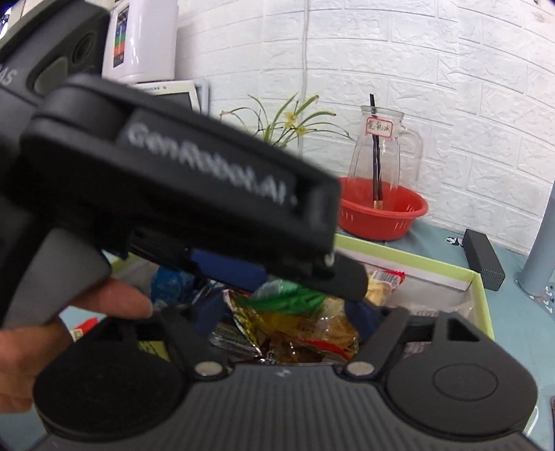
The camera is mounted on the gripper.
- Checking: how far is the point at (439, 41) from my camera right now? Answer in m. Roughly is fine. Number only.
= 0.33
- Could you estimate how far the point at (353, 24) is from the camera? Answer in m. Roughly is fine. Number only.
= 0.40
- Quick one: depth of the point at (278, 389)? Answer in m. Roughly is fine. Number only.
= 0.05
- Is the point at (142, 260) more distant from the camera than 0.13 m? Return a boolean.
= True
